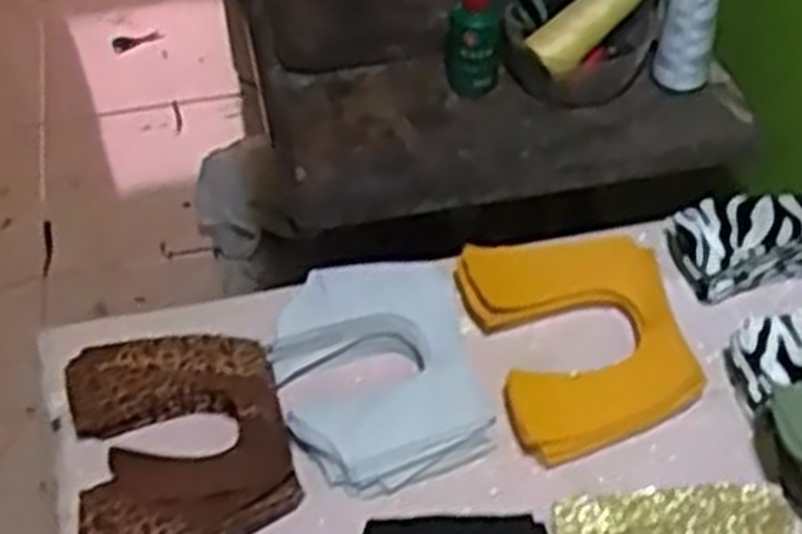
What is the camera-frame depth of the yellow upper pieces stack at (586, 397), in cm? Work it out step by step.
Opposite edges: (470, 246), (556, 466)
True size parallel to the image plane ≈ 15.6 cm
Size in the image = √((556 − 470)² + (466 − 246)²) = 236 px
Focal length ≈ 1130 px
Depth = focal length × true size / size in the image = 1130 × 15.6 / 236 = 74.7 cm
